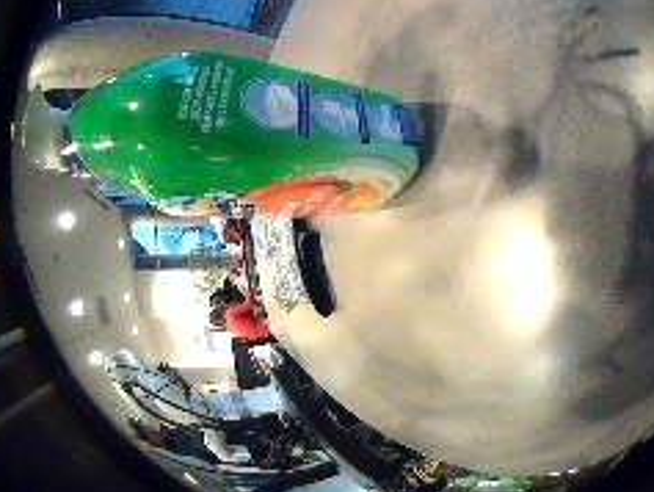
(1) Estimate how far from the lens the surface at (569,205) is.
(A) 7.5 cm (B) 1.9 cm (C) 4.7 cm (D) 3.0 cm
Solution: C
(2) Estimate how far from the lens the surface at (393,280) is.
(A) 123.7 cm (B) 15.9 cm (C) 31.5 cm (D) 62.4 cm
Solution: B
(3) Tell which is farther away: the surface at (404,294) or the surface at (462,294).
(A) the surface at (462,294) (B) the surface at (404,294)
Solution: B
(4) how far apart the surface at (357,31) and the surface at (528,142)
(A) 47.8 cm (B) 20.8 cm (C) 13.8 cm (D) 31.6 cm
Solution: B
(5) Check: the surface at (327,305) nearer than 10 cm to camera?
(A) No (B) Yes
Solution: A
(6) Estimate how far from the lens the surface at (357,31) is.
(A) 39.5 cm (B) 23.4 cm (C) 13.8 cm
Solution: C
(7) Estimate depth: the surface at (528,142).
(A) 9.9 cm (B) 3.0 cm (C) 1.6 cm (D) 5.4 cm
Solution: D
